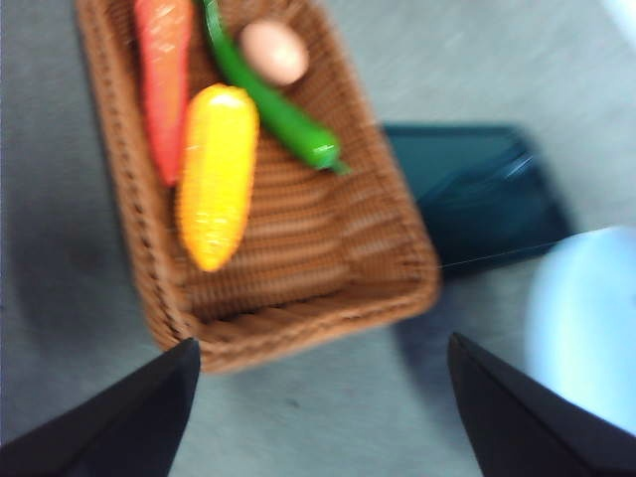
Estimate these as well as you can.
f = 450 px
> closest to cam between the red-orange carrot and the spot at pixel column 508, row 326? If something is missing from the image, reply "n/a".
red-orange carrot
> Point to the yellow-orange corn, then give the depth in mm. If something is missing from the image, reply "n/a".
column 216, row 174, 292 mm
> Locate the pinkish egg-like ball with one point. If something is missing from the image, reply "n/a".
column 273, row 51
> how far away is the spot at pixel column 193, row 408 from the camera in this shot
[mm] Digits only.
284
